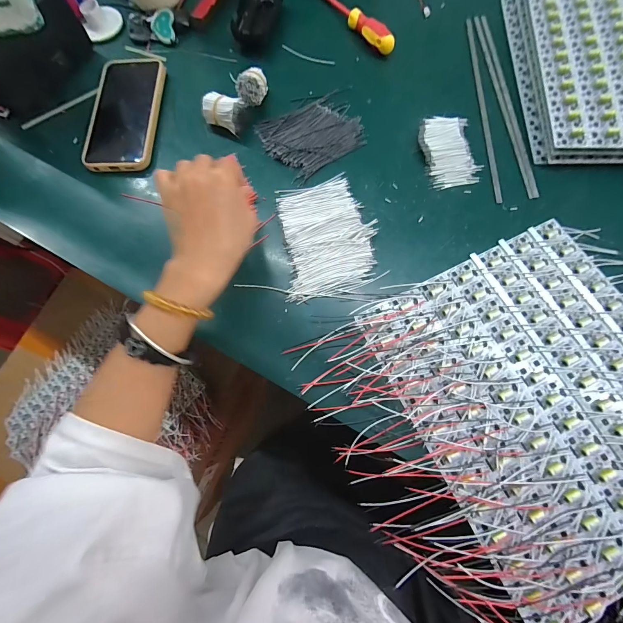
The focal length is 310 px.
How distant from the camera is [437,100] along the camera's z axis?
404 millimetres

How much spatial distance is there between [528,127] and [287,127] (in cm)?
29.5

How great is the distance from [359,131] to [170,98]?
25.7 cm

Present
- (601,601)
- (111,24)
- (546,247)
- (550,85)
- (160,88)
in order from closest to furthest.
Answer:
(601,601), (546,247), (550,85), (160,88), (111,24)

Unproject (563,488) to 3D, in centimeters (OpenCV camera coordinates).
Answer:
(20.9, 14.7, 25.2)

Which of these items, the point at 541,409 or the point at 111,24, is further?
the point at 111,24

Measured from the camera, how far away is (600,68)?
366 mm

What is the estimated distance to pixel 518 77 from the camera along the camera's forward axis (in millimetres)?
414

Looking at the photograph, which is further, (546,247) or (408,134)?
(408,134)

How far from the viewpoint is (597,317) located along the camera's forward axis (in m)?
0.297

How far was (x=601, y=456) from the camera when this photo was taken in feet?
0.853

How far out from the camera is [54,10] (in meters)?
0.398

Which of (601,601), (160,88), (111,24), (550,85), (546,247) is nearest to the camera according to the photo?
(601,601)

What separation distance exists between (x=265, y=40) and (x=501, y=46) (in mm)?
323

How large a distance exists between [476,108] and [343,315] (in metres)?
0.320

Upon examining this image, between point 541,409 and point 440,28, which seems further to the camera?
point 440,28

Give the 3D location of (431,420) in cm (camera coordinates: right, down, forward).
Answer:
(10.8, 9.8, 27.6)

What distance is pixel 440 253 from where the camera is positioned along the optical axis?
33.5 centimetres

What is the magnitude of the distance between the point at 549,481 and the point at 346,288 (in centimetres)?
24.4

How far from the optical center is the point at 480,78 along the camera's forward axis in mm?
412

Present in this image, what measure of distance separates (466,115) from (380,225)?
0.194 metres

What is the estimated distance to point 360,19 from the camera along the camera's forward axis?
1.426 ft

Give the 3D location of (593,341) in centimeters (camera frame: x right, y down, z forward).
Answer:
(26.4, 2.9, 28.8)
